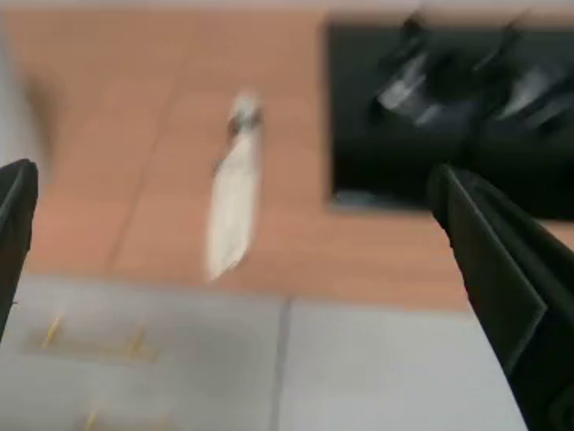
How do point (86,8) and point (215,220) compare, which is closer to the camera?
point (215,220)
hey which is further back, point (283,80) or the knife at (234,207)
point (283,80)
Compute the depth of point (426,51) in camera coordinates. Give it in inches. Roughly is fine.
28 inches
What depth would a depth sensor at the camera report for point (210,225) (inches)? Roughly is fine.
19 inches
